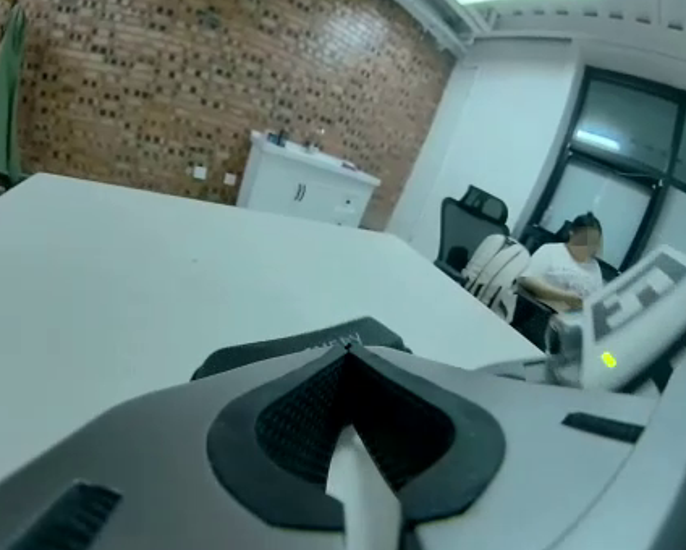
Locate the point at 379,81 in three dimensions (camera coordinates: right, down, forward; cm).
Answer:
(33.7, -172.9, 177.3)

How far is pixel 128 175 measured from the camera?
1350 millimetres

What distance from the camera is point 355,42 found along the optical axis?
4.810 feet

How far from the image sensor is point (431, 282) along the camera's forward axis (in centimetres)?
47.3

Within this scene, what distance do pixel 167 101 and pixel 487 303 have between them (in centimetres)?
225.9

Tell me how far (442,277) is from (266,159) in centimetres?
131.8

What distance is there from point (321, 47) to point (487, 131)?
1.652 m

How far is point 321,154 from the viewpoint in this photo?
191.7 cm

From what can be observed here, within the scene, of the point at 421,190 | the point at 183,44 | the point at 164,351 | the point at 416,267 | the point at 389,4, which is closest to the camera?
the point at 164,351

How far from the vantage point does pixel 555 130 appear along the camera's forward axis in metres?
1.339

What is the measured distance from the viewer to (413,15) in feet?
4.750

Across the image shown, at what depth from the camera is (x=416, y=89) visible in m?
1.974

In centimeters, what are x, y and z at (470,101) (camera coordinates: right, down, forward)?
(129.8, -169.2, 189.9)

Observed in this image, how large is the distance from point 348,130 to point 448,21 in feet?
5.735

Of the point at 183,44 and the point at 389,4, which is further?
the point at 389,4

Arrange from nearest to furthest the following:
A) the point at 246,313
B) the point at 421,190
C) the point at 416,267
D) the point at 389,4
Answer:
the point at 246,313 → the point at 416,267 → the point at 389,4 → the point at 421,190

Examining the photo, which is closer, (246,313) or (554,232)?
(246,313)

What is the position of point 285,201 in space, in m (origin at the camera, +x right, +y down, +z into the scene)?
(-0.398, -0.499, 1.609)

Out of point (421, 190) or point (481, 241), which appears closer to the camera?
point (481, 241)

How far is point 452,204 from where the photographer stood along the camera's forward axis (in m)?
1.316

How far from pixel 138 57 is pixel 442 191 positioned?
2.763 metres

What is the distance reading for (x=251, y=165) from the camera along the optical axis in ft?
5.150

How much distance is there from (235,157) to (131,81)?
0.933 metres
